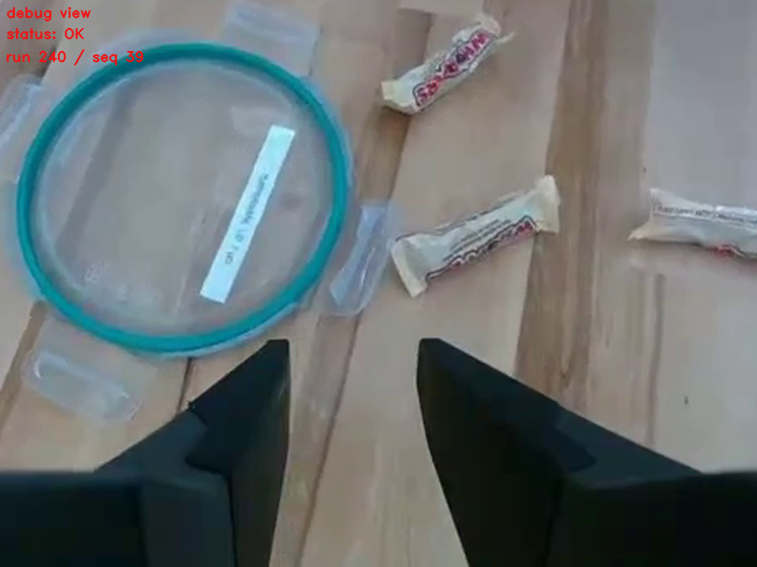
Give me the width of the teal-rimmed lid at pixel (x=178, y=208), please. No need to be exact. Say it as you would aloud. Seventeen centimetres.
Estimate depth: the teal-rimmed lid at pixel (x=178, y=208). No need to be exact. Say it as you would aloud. Twenty-eight centimetres.
